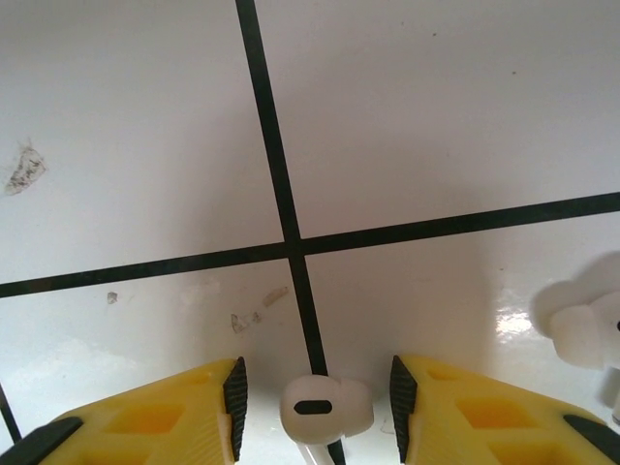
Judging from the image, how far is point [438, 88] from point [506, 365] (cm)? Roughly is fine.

6 centimetres

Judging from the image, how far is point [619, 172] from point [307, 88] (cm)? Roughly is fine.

6 centimetres

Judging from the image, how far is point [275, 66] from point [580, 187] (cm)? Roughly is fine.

7 centimetres

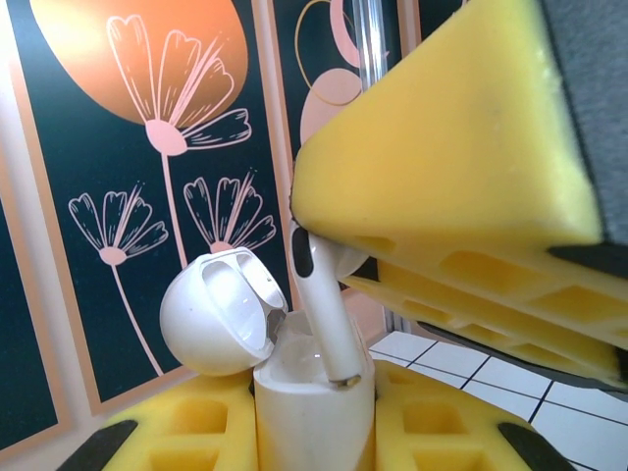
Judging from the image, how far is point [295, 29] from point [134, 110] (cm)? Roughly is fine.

32 centimetres

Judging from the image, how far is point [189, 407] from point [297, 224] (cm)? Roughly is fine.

4 centimetres

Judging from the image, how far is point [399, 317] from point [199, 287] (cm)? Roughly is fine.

81 centimetres

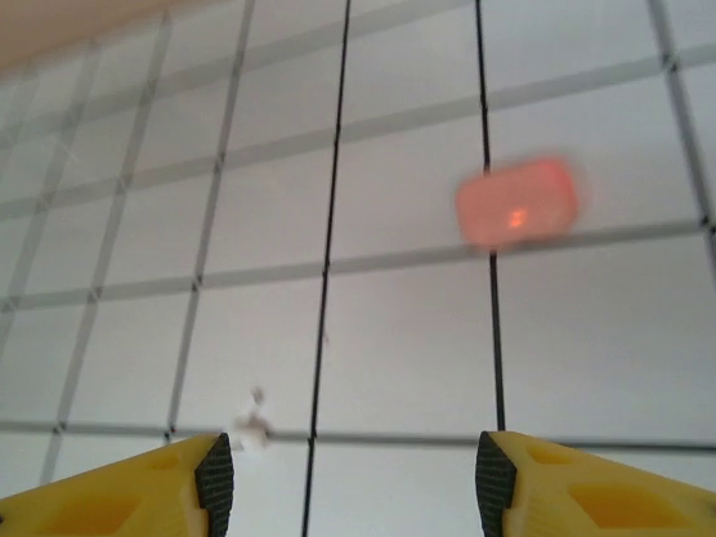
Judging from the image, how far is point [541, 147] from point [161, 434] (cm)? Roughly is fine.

29 centimetres

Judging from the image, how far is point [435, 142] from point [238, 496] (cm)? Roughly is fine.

24 centimetres

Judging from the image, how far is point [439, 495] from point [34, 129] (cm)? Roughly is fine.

54 centimetres

